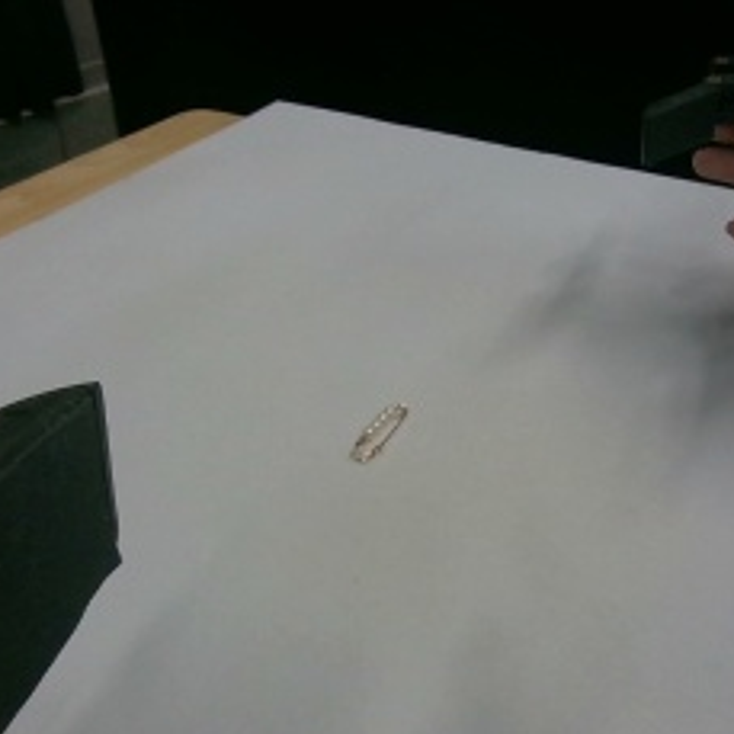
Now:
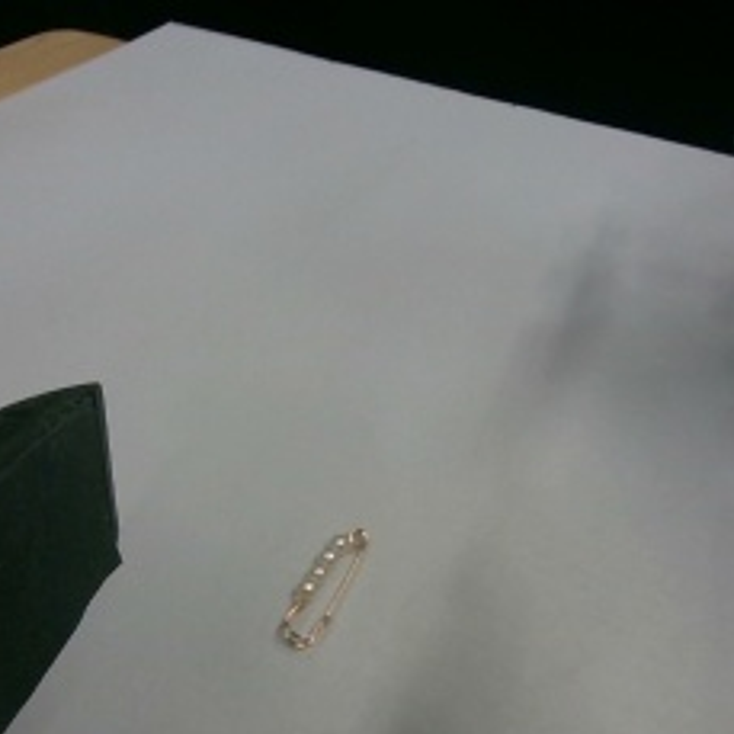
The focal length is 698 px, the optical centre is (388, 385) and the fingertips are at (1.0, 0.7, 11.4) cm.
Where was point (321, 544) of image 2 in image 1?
[379, 410]
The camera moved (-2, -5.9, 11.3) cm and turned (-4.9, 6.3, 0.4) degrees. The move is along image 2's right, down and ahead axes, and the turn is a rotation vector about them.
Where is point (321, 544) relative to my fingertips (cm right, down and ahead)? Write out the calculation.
Match in image 1: (379, 410)
Lens distortion: small
Corrected for the turn = (379, 410) rotated by (4.9, -6.3, -0.4) degrees = (302, 351)
Parallax in y = 351 - 544 = -193 px
Pixels from centre = 351 - 385 = -34 px
Depth = (focal length * move down - pixels from centre * move ahead) / parallax = (698 * (-5.9) - (-34) * 11.3) / (-193) = (-4118.2 - (-384.2)) / (-193) = -3734 / (-193) = 19.3 cm
Right of the camera = (x - centre x) * depth / focal length = (321 - 388) * 19.3 / 698 = -1.9 cm
Down from the camera = (y - centre y) * depth / focal length = (544 - 385) * 19.3 / 698 = 4.4 cm
Offset = (right, down, depth) - fingertips = (-1.9, 4.4, 19.3) - (1.0, 0.7, 11.4) = (-2.9, 3.7, 7.9) cm
Is that point where the fingertips would close? no
